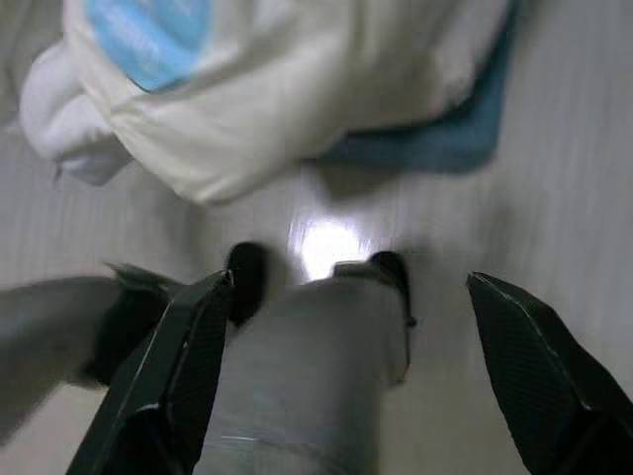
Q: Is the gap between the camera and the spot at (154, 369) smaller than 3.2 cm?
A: No
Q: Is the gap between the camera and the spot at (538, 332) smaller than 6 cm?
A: No
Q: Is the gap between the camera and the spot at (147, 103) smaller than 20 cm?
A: No
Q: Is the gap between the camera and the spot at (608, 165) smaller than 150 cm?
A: Yes
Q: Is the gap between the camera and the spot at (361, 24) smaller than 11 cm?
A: No
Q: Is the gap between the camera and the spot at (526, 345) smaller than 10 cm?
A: Yes
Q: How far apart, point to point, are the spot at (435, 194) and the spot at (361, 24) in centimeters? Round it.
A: The distance is about 49 cm.
